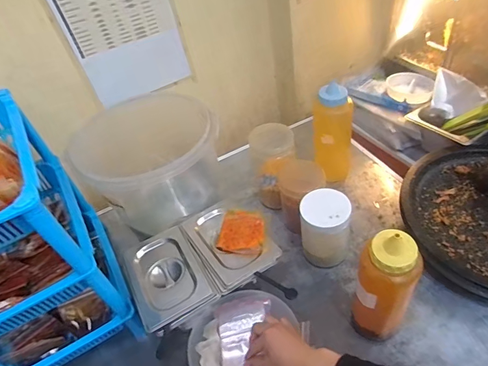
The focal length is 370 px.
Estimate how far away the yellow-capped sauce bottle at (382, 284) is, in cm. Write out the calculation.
Edges: (404, 231), (361, 334)
Physical size: about 16.7 cm
Size in the image = sqrt((404 - 361)^2 + (334 - 231)^2) = 112 px
Depth = focal length * physical size / size in the image = 370 * 16.7 / 112 = 55.2 cm
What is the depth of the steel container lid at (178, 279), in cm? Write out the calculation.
Edges: (140, 244), (182, 322)
Physical size: about 14.7 cm
Size in the image = sqrt((182 - 140)^2 + (322 - 244)^2) = 89 px
Depth = focal length * physical size / size in the image = 370 * 14.7 / 89 = 61.1 cm
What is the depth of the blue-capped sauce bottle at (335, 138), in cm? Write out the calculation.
Edges: (332, 81), (332, 182)
Physical size: about 22.2 cm
Size in the image = 182 - 81 = 101 px
Depth = focal length * physical size / size in the image = 370 * 22.2 / 101 = 81.3 cm
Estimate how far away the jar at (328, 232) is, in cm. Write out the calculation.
Edges: (325, 188), (325, 268)
Physical size: about 14.9 cm
Size in the image = 268 - 188 = 80 px
Depth = focal length * physical size / size in the image = 370 * 14.9 / 80 = 68.9 cm
